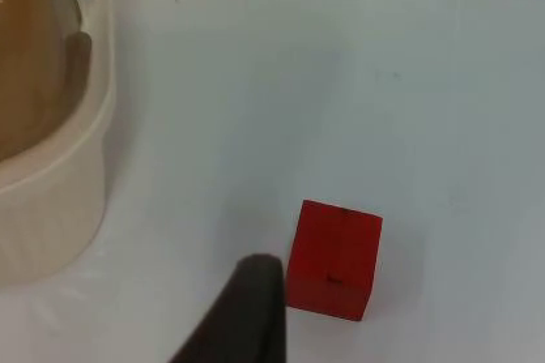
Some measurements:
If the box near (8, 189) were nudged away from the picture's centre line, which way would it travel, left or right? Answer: Left.
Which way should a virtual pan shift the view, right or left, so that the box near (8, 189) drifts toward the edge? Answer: Right.
